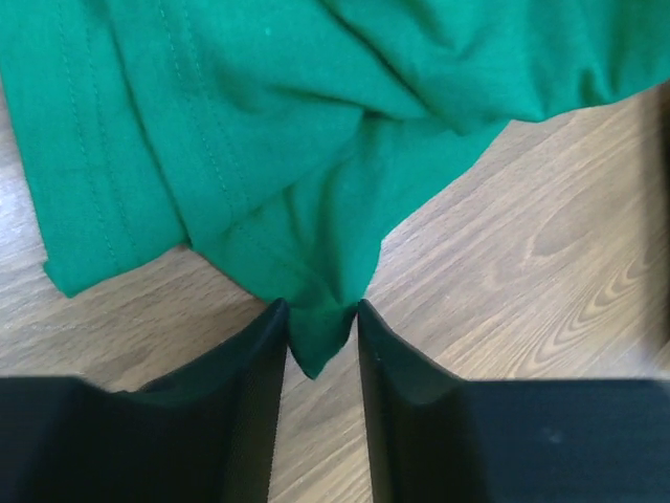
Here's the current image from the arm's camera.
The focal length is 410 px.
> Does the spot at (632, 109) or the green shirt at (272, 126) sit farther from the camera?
Farther: the spot at (632, 109)
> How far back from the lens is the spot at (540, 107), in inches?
It's about 5.7 inches away.
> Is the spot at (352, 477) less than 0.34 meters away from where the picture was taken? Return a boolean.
true
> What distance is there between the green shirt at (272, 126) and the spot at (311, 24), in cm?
The distance is about 3.3 centimeters.
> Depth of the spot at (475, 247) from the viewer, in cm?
Around 20.6 centimeters.
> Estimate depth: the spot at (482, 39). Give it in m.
The depth is 0.131 meters.
